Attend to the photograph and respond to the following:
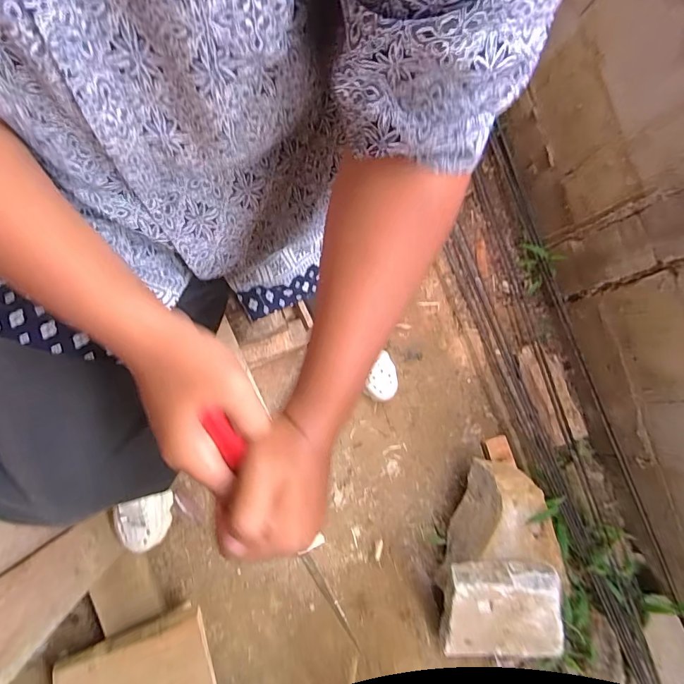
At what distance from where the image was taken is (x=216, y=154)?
0.287 meters

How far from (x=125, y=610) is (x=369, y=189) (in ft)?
3.662

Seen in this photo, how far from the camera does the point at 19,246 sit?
0.790 feet

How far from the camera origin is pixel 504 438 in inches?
49.46

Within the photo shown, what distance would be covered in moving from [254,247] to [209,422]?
0.193 meters

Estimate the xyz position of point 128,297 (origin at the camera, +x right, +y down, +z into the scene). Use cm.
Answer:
(-13.4, -2.8, 26.6)

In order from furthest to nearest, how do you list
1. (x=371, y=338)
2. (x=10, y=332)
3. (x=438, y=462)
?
(x=438, y=462) → (x=10, y=332) → (x=371, y=338)

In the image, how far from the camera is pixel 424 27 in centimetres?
18.2

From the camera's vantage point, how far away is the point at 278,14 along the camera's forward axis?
20.4 centimetres

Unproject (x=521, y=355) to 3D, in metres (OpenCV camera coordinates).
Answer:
(0.531, 0.039, 1.256)

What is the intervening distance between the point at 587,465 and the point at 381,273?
1.329m

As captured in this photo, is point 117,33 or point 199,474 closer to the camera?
point 117,33

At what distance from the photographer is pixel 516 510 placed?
1081mm

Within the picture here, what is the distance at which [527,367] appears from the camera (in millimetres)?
1248

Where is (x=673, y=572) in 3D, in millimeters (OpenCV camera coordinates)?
(917, 640, 1176)

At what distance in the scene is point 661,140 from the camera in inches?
35.14

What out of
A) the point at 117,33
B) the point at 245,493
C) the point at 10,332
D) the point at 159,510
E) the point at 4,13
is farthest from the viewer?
the point at 159,510

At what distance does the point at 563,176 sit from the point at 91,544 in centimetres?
141.9

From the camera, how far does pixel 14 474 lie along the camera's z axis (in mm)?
375

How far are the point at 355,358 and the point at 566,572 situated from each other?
48.87 inches

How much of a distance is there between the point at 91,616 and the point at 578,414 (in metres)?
1.407

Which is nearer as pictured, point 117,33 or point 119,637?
point 117,33
